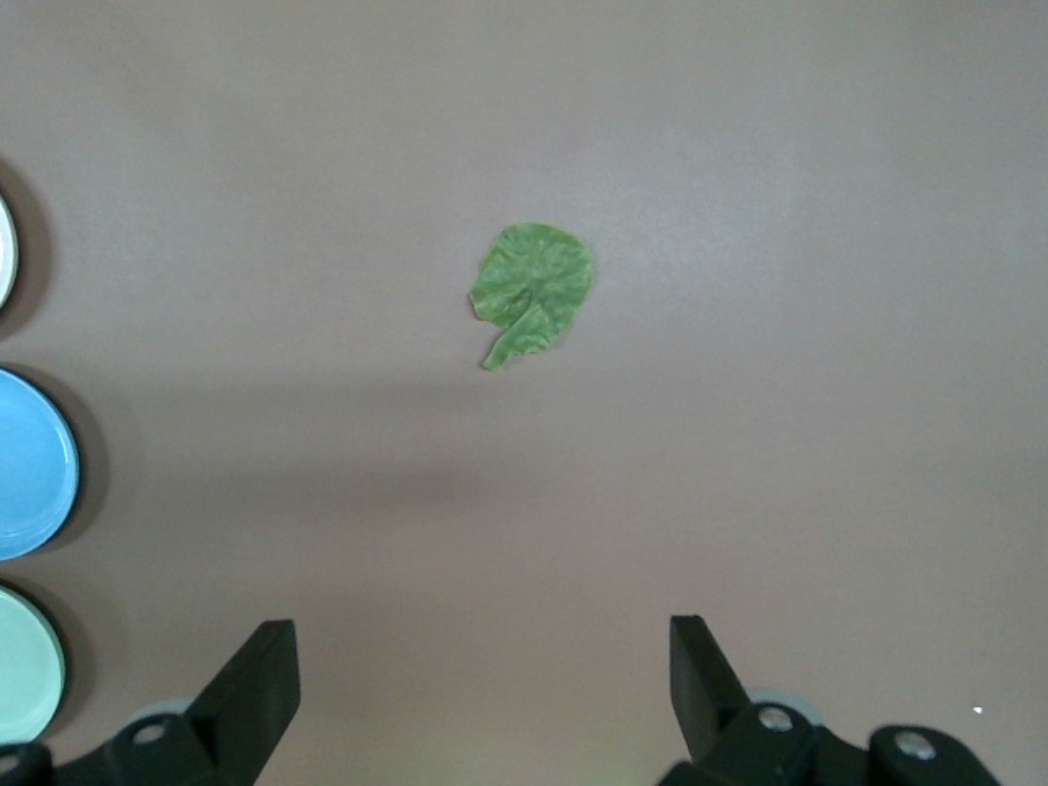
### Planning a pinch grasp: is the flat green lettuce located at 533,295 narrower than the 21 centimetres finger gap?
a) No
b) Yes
b)

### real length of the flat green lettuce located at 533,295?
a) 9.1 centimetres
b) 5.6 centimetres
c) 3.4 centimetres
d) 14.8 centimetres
d)

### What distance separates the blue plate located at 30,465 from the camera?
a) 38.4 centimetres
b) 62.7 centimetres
b)

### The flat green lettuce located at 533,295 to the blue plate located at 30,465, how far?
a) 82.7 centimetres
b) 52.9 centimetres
b)

